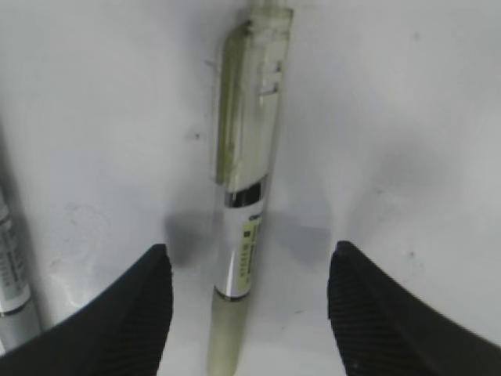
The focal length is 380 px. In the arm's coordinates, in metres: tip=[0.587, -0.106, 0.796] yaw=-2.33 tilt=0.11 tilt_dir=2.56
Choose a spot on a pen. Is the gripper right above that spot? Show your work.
Pen: pixel (256, 47)
Spot straight below the gripper: (248, 253)
Offset right in the image: about 0.002 m
Offset up in the image: about 0.062 m
Image right, in the arm's axes = (cos(yaw), sin(yaw)) = (cos(-2.33), sin(-2.33)) = (-0.688, -0.725)
Image up, in the arm's axes = (-sin(yaw), cos(yaw)) = (0.725, -0.688)
Move = offset right * image right + offset up * image up = 0.002 * (-0.688, -0.725) + 0.062 * (0.725, -0.688) = (0.044, -0.044) m
Goal = tip + move = (0.587, -0.106) + (0.044, -0.044) = (0.631, -0.150) m
Distance to move = sqrt(0.044^2 + (-0.044)^2) = 0.062 m
Lined up (within 0.02 m)? 0.062 >= 0.02, so no
